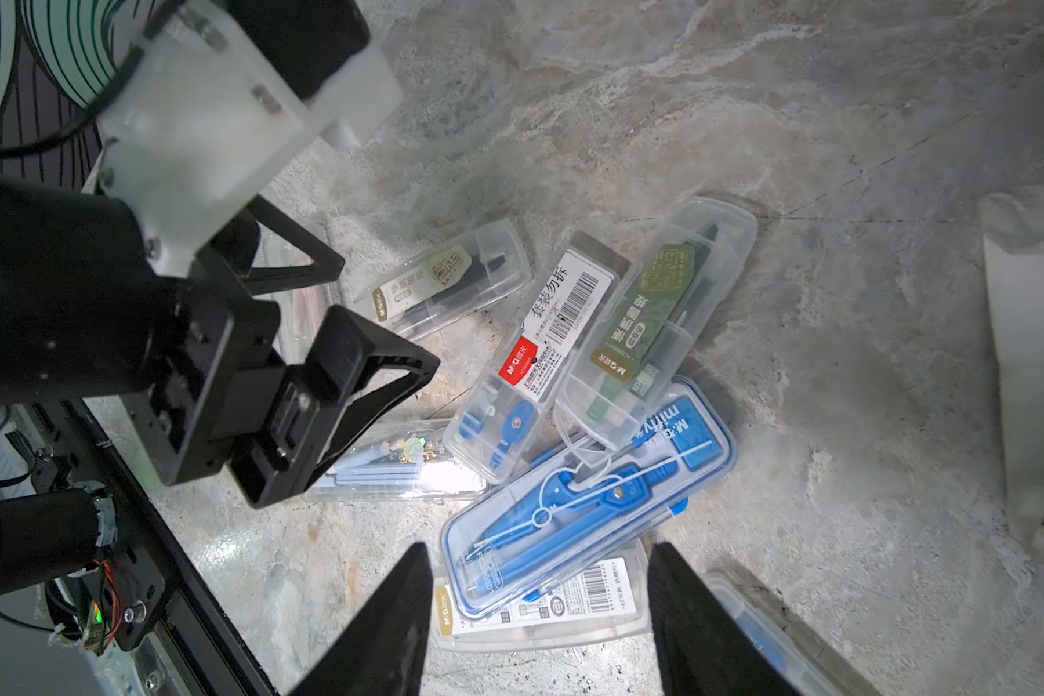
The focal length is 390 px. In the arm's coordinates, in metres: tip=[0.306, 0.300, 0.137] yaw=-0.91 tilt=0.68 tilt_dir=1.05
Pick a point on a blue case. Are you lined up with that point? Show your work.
Blue case: at (551, 520)
Spot straight below the gripper: (594, 485)
Offset right in the image ≈ -0.023 m
Offset up in the image ≈ -0.018 m
Image right, in the arm's axes = (cos(yaw), sin(yaw)) = (cos(-0.91), sin(-0.91)) = (0.614, -0.790)
Image up, in the arm's axes = (-sin(yaw), cos(yaw)) = (0.790, 0.614)
Move = offset right * image right + offset up * image up = -0.023 * (0.614, -0.790) + (-0.018) * (0.790, 0.614) = (-0.028, 0.007) m
New position = tip + move = (0.306, 0.300) + (-0.028, 0.007) = (0.278, 0.307) m
Distance to move = sqrt((-0.028)^2 + 0.007^2) = 0.029 m
Lined up (within 0.02 m)? 0.029 >= 0.02, so no
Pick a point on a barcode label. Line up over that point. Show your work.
Barcode label: at (567, 300)
Spot straight below the gripper: (594, 485)
Offset right in the image ≈ -0.013 m
Offset up in the image ≈ 0.091 m
Image right, in the arm's axes = (cos(yaw), sin(yaw)) = (cos(-0.91), sin(-0.91)) = (0.614, -0.790)
Image up, in the arm's axes = (-sin(yaw), cos(yaw)) = (0.790, 0.614)
Move = offset right * image right + offset up * image up = -0.013 * (0.614, -0.790) + 0.091 * (0.790, 0.614) = (0.064, 0.066) m
New position = tip + move = (0.306, 0.300) + (0.064, 0.066) = (0.370, 0.366) m
Distance to move = sqrt(0.064^2 + 0.066^2) = 0.092 m
Already lined up (within 0.02 m)? 0.092 >= 0.02, so no
